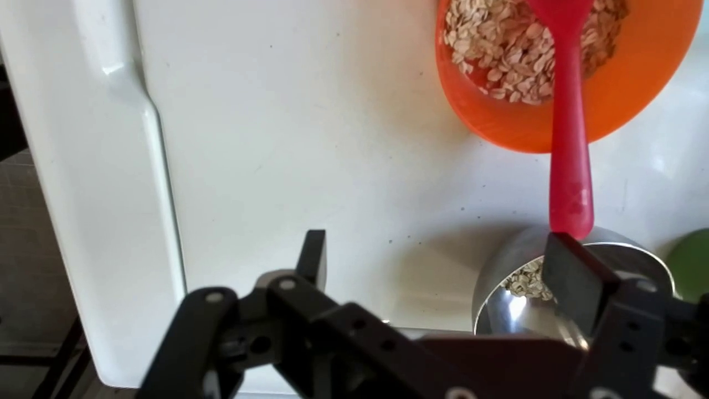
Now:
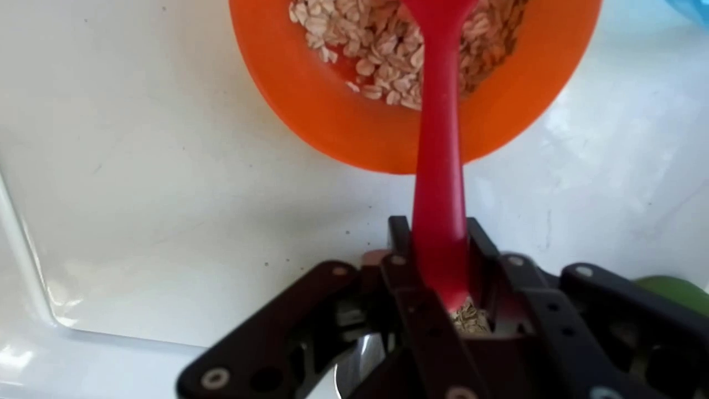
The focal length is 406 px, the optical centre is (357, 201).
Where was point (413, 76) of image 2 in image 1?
[533, 79]
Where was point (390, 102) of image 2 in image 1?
[512, 100]
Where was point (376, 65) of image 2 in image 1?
[504, 72]
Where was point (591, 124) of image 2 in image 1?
[661, 110]
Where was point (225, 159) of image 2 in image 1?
[369, 154]
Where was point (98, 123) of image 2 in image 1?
[267, 131]
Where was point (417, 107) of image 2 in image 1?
[534, 102]
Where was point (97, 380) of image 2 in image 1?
hidden
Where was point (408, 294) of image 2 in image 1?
on the gripper
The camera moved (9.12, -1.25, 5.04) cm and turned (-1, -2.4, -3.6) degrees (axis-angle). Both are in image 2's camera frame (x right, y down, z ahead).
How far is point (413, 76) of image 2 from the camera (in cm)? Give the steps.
Match in image 1: (533, 79)
Lens distortion: small
Without the rotation = (533, 79) rotated by (1, 2.4, 3.6) degrees = (562, 81)
Shift in x = 562 - 413 = 149 px
Pixels from centre = 562 - 357 = 205 px
Depth = (focal length * move right - pixels from centre * move ahead) / shift = (406 * 9.12 - 205 * 5.04) / 149 = (3702.72 - 1033.2) / 149 = 2669.52 / 149 = 17.9 cm
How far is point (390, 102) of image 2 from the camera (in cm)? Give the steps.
Match in image 1: (512, 100)
Lens distortion: small
Without the rotation = (512, 100) rotated by (1, 2.4, 3.6) degrees = (539, 101)
Shift in x = 539 - 390 = 149 px
Pixels from centre = 539 - 357 = 182 px
Depth = (focal length * move right - pixels from centre * move ahead) / shift = (406 * 9.12 - 182 * 5.04) / 149 = (3702.72 - 917.28) / 149 = 2785.44 / 149 = 18.7 cm
